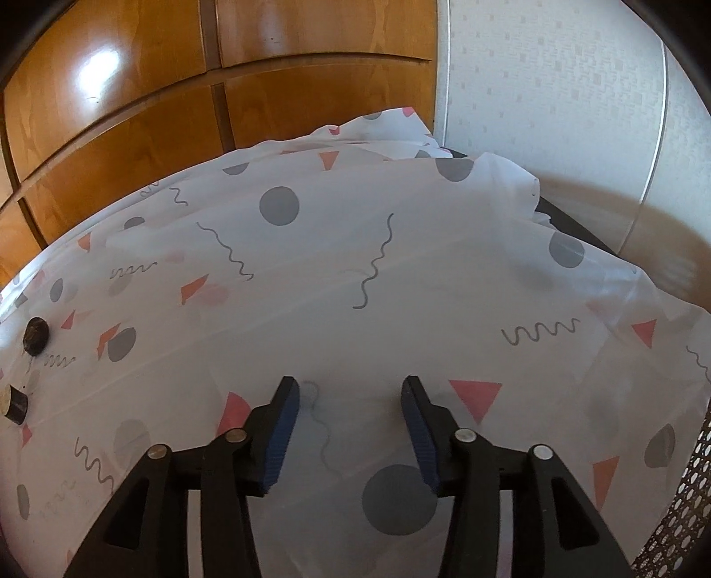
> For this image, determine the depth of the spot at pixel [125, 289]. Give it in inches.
7.3 inches
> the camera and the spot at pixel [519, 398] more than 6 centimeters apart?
Yes
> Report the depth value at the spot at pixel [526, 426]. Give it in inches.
4.1 inches
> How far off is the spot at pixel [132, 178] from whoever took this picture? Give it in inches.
10.8 inches
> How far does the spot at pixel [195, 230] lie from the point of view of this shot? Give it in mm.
200 millimeters
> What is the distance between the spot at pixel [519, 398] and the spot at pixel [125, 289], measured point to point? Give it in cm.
30.3 centimeters
